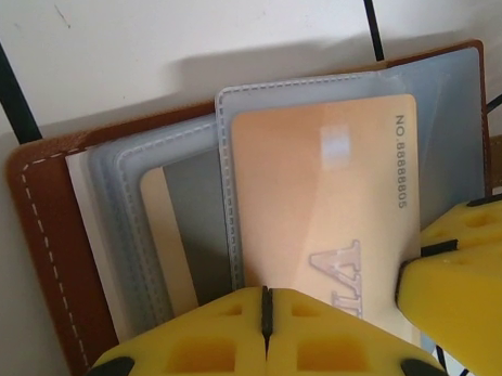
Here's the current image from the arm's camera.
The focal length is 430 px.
[request] Of the two upright gridlines in a rule-of-thirds overlay, which one, left or right, is more distant from the paler cream card at (166, 240)?
[reply] right
[request] If a person has spotted the paler cream card at (166, 240), is looking rightward in the picture the right advice for finding the orange plastic card at (322, 195)?
[reply] yes
